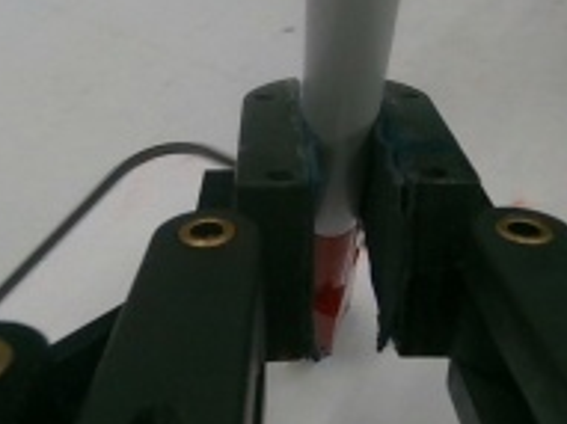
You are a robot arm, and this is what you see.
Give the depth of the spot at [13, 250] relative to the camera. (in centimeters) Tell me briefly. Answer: Its depth is about 16.1 cm.
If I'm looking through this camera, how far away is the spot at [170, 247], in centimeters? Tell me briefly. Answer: I'd estimate 7.4 cm.
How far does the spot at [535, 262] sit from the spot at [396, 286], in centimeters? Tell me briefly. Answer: 2.1 cm
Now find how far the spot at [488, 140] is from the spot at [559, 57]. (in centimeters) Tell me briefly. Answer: ~4.3 cm
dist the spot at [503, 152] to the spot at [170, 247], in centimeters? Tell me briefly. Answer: Roughly 12.4 cm in a straight line.
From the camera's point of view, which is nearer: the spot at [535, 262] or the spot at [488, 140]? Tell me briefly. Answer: Looks like the spot at [535, 262].
